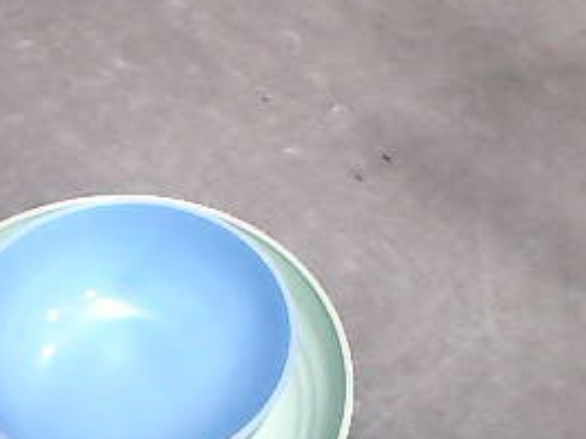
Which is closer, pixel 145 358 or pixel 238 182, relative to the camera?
pixel 145 358

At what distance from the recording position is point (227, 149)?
0.56 metres

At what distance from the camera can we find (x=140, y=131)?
562 millimetres

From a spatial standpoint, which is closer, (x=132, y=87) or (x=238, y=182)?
(x=238, y=182)

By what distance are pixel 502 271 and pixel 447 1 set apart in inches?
9.26

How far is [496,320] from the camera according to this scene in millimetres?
502

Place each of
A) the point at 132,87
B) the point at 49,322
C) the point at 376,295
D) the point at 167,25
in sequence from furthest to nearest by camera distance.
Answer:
1. the point at 167,25
2. the point at 132,87
3. the point at 376,295
4. the point at 49,322

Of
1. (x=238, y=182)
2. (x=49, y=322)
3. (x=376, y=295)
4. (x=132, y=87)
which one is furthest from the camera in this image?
(x=132, y=87)

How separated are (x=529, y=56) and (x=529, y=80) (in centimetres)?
2.6

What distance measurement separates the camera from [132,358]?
456 millimetres

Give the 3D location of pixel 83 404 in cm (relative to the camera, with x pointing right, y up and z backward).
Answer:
(-9.1, -8.0, -43.9)

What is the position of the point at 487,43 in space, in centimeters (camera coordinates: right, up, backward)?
(12.6, 11.5, -65.4)

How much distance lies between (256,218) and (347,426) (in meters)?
0.14

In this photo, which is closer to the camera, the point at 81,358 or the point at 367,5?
the point at 81,358

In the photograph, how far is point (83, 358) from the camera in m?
0.45

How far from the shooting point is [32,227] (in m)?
0.44

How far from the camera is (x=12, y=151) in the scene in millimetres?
543

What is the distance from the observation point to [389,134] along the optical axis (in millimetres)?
583

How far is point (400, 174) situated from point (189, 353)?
17.4cm

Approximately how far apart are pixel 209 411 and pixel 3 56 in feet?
0.89

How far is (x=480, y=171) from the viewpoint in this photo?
571mm

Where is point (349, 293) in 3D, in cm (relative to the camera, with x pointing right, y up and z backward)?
(2.8, -3.7, -50.3)

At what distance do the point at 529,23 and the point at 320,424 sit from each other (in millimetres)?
357
